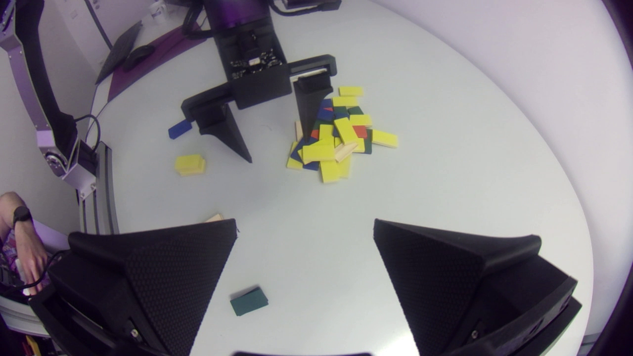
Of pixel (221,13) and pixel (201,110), pixel (221,13) is higher.
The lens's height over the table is 27.7 cm.
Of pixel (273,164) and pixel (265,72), pixel (265,72) is higher.
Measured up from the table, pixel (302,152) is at 1.7 cm.
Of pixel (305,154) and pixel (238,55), pixel (238,55) is higher.
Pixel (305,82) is 12.7 cm above the table.
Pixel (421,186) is 0.0 cm above the table.
